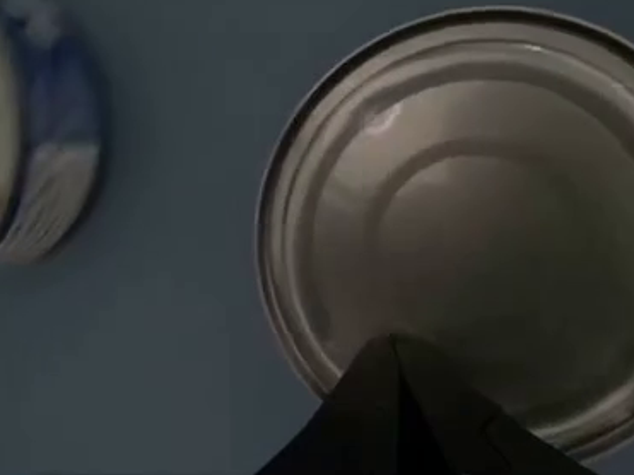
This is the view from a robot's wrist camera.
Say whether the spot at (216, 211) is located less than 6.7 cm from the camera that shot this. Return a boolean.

False

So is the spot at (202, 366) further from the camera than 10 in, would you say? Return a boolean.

False

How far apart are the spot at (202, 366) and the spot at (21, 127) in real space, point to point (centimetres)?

Roughly 7.6 cm.

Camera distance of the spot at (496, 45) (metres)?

Close to 0.109 m.

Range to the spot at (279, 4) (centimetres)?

Estimated at 13.7 cm.

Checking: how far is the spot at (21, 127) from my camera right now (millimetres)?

It's 135 mm away.

